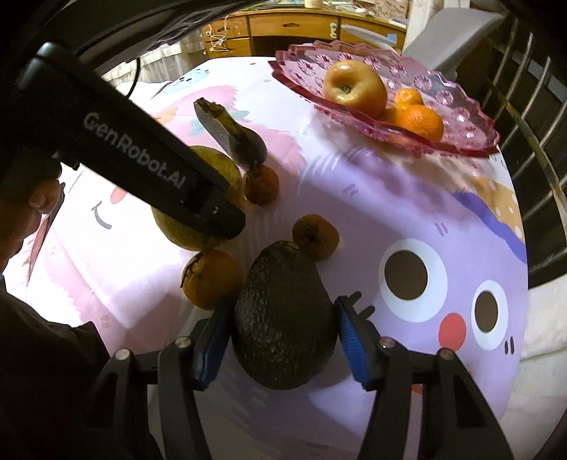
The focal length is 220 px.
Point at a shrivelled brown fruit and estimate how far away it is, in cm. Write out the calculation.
Location: (315, 237)
Endpoints: (296, 220), (333, 252)
Span in pixels = sqrt((333 - 296)^2 + (252 - 220)^2) = 49 px
Real span: about 3.3 cm
Distance = focal length * real span / span in pixels = 220 * 3.3 / 49 = 14.8 cm
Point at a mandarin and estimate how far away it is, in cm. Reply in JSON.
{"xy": [212, 279], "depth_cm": 12.1}
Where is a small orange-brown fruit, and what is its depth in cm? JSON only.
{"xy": [261, 184], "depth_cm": 16.3}
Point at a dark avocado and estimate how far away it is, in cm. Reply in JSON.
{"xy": [283, 318], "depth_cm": 8.6}
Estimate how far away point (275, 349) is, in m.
0.082
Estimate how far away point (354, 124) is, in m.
0.153
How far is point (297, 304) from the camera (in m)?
0.089
